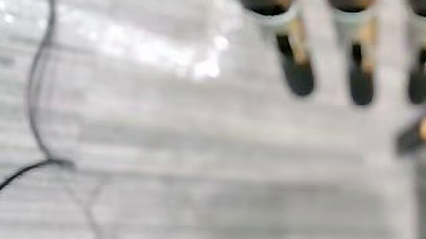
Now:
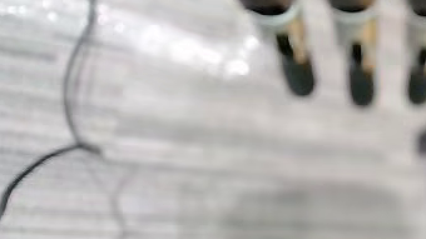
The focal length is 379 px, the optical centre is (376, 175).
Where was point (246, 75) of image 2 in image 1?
[216, 77]
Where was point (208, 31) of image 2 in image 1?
[176, 32]
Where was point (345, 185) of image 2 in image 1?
[322, 188]
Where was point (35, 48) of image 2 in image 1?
out of view
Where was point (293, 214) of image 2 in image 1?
[270, 219]
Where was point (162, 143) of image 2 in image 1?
[129, 149]
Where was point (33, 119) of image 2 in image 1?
out of view
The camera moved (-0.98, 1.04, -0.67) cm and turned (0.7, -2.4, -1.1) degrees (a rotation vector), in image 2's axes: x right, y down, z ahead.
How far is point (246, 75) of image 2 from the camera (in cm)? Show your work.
In image 1: (216, 77)
Lens distortion: small
With the camera's turn undone = (216, 77) rotated by (-0.7, 2.4, 1.1) degrees = (237, 81)
Disparity in x = 237 - 246 = -9 px, too small to triangulate
Estimated depth ≈ 60.7 cm
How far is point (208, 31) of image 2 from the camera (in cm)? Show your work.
In image 1: (176, 32)
Lens distortion: small
With the camera's turn undone = (176, 32) rotated by (-0.7, 2.4, 1.1) degrees = (199, 37)
Disparity in x = 199 - 208 = -9 px, too small to triangulate
Estimated depth ≈ 59.9 cm
